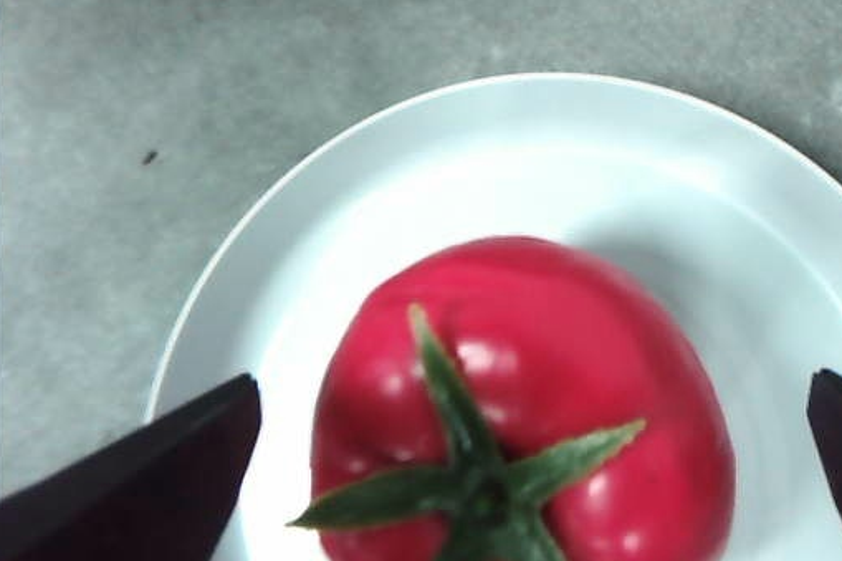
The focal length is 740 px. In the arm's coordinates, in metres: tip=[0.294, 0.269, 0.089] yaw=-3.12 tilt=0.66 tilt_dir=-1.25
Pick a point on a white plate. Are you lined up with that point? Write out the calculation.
White plate: at (776, 272)
Spot straight below the gripper: (540, 395)
Error right in the picture ≈ 0.044 m
Error up in the picture ≈ 0.029 m
Picture right, in the arm's axes = (cos(yaw), sin(yaw)) = (cos(-3.12), sin(-3.12)) = (-1.000, -0.022)
Picture up, in the arm's axes = (-sin(yaw), cos(yaw)) = (0.022, -1.000)
Move = error right × picture right + error up × picture up = 0.044 × (-1.000, -0.022) + 0.029 × (0.022, -1.000) = (-0.043, -0.030) m
Goal = tip + move = (0.294, 0.269) + (-0.043, -0.030) = (0.251, 0.239) m
Length of the move = √((-0.043)² + (-0.030)²) = 0.052 m
Lined up (within 0.02 m)? 0.052 ≥ 0.02, so no
